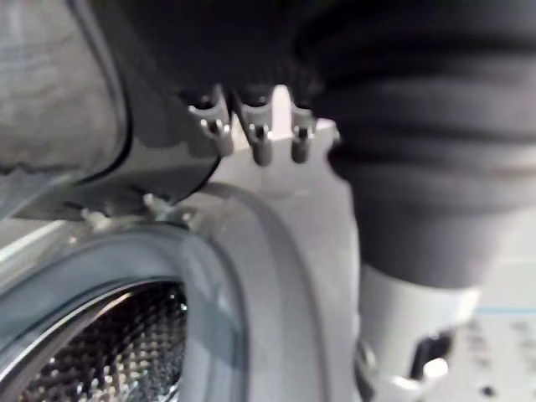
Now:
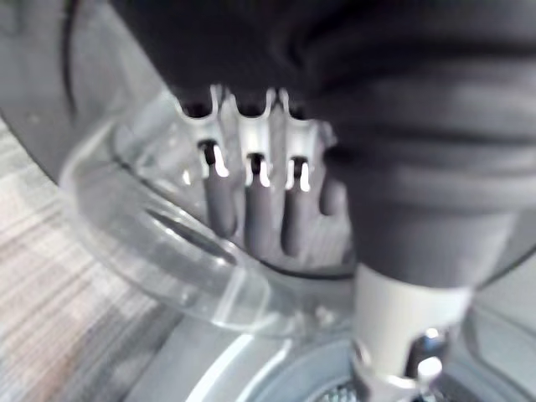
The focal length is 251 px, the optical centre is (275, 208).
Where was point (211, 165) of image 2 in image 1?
moved
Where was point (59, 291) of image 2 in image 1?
out of view
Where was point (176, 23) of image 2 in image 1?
on the gripper
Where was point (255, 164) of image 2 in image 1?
moved
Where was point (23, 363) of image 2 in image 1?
out of view
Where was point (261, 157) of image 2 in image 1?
moved
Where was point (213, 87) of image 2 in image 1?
on the gripper
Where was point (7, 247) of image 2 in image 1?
out of view
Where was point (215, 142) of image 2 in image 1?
moved
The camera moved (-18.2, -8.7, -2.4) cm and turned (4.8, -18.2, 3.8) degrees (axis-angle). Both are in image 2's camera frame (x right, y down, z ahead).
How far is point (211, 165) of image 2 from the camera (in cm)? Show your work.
Same point in image 1: it moved, so can't triangulate
Depth ≈ 14.3 cm
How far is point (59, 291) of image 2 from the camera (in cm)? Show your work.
Same point in image 1: out of view, so can't triangulate
Depth ≈ 40.8 cm
